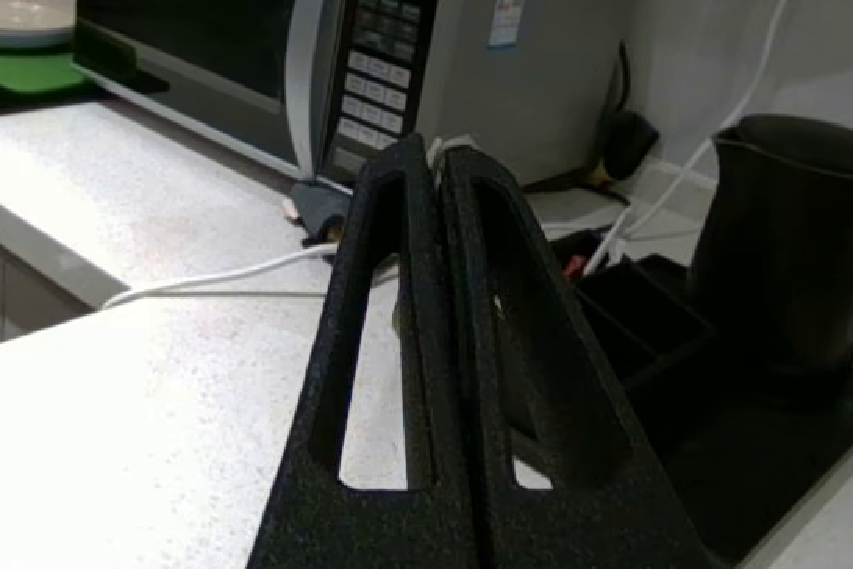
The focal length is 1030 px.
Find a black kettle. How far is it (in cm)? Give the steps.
Position in the image: (814, 188)
Opposite edges: (805, 372), (852, 131)
Size in the image = √((852 − 805)² + (372 − 131)²) = 246 px
Actual size ≈ 17.6 cm
Distance = focal length × actual size / size in the image = 1030 × 17.6 / 246 = 73.7 cm
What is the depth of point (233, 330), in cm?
73.1
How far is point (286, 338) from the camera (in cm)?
73.2
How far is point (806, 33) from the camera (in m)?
0.970
